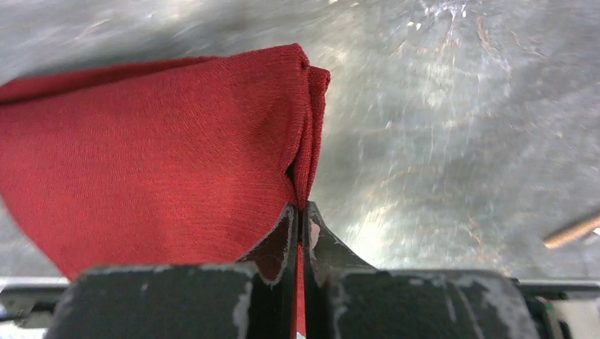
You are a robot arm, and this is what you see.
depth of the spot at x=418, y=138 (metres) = 0.261
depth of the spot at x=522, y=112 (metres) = 0.259
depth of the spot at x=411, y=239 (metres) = 0.347
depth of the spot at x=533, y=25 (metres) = 0.215
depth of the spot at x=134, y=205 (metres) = 0.233
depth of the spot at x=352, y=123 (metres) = 0.244
